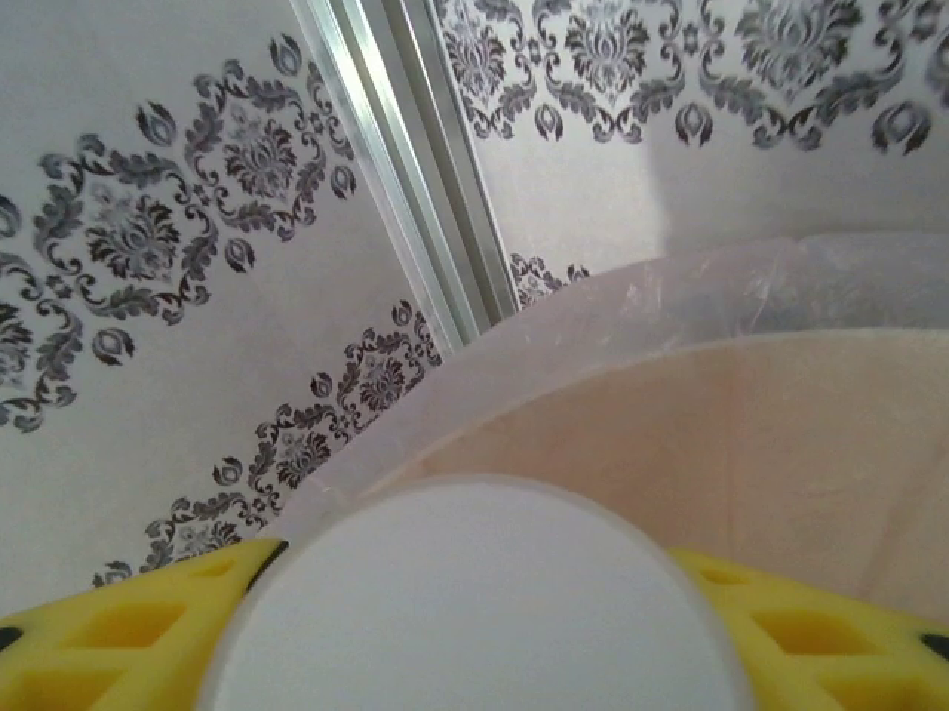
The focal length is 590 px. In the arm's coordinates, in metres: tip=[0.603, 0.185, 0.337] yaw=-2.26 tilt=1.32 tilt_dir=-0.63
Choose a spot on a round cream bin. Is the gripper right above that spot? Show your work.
Round cream bin: pixel (712, 430)
Spot straight below the gripper: (469, 573)
Error right in the picture ≈ 0.054 m
Error up in the picture ≈ 0.052 m
Picture right, in the arm's axes = (cos(yaw), sin(yaw)) = (cos(-2.26), sin(-2.26)) = (-0.636, -0.772)
Picture up, in the arm's axes = (-sin(yaw), cos(yaw)) = (0.772, -0.636)
Move = error right · picture right + error up · picture up = 0.054 · (-0.636, -0.772) + 0.052 · (0.772, -0.636) = (0.006, -0.075) m
Target = tip + move = (0.603, 0.185) + (0.006, -0.075) = (0.609, 0.110) m
Length of the move = √(0.006² + (-0.075)²) = 0.075 m
Lined up (within 0.02 m)? 0.075 ≥ 0.02, so no
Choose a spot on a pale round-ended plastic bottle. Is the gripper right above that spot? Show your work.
Pale round-ended plastic bottle: pixel (475, 579)
Spot straight below the gripper: (469, 573)
Error right in the picture ≈ 0.006 m
Error up in the picture ≈ -0.016 m
Picture right, in the arm's axes = (cos(yaw), sin(yaw)) = (cos(-2.26), sin(-2.26)) = (-0.636, -0.772)
Picture up, in the arm's axes = (-sin(yaw), cos(yaw)) = (0.772, -0.636)
Move = error right · picture right + error up · picture up = 0.006 · (-0.636, -0.772) + (-0.016) · (0.772, -0.636) = (-0.016, 0.006) m
Target = tip + move = (0.603, 0.185) + (-0.016, 0.006) = (0.587, 0.191) m
Length of the move = √((-0.016)² + 0.006²) = 0.017 m
Lined up (within 0.02 m)? 0.017 < 0.02, so yes
